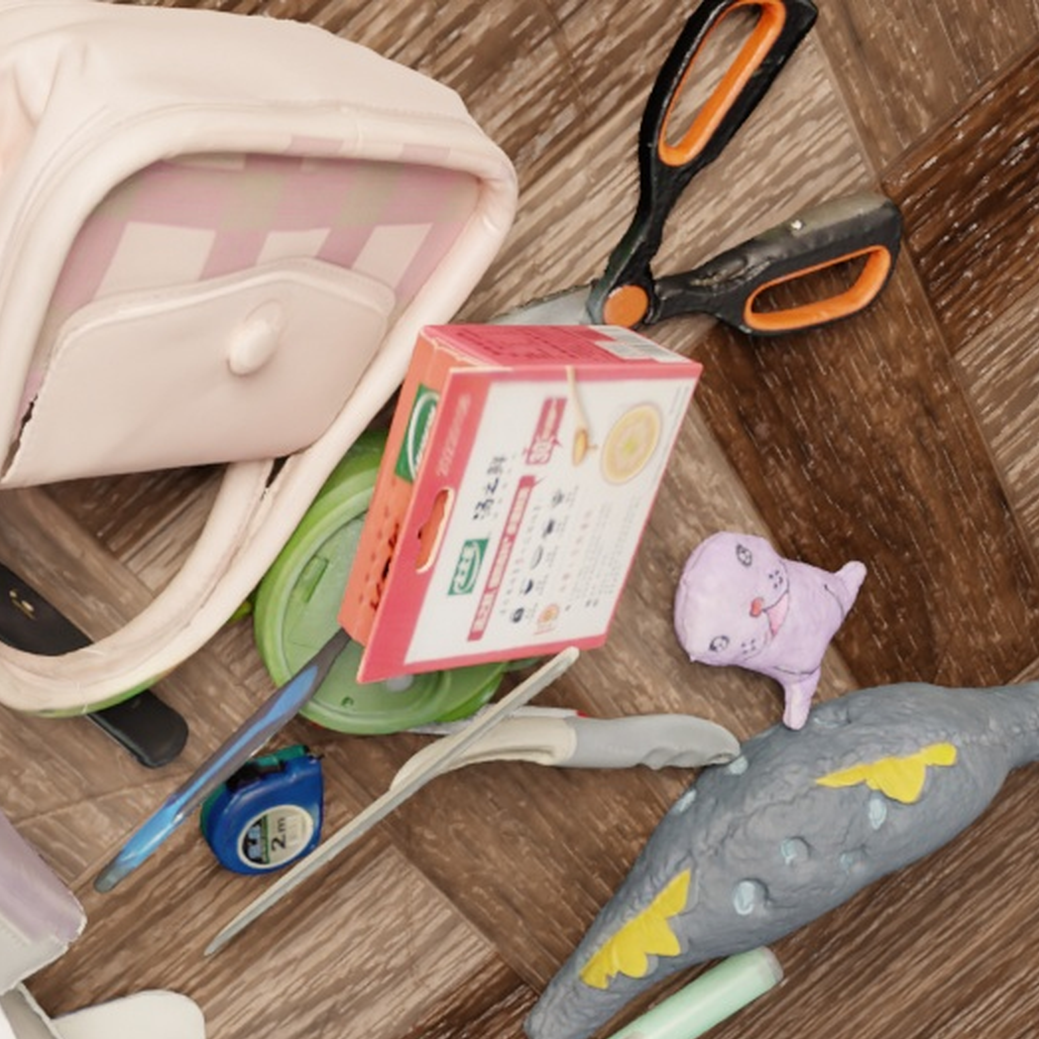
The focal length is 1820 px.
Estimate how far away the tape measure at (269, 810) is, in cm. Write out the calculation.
Edges: (262, 754), (261, 875)
Real span parallel to the image plane ≈ 5.2 cm
Span in the image = √((262 - 261)² + (875 - 754)²) = 121 px
Depth = focal length × real span / span in the image = 1820 × 5.2 / 121 = 78.2 cm
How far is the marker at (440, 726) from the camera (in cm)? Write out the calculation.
Edges: (327, 728), (582, 716)
Real span parallel to the image plane ≈ 11.3 cm
Span in the image = √((582 - 327)² + (728 - 716)²) = 255 px
Depth = focal length × real span / span in the image = 1820 × 11.3 / 255 = 80.7 cm
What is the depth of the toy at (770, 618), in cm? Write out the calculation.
Edges: (857, 561), (788, 728)
Real span parallel to the image plane ≈ 8.2 cm
Span in the image = √((857 - 788)² + (728 - 561)²) = 181 px
Depth = focal length × real span / span in the image = 1820 × 8.2 / 181 = 82.5 cm
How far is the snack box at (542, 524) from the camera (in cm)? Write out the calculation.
Edges: (566, 324), (469, 667)
Real span parallel to the image plane ≈ 12.2 cm
Span in the image = √((566 - 469)² + (667 - 324)²) = 356 px
Depth = focal length × real span / span in the image = 1820 × 12.2 / 356 = 62.4 cm
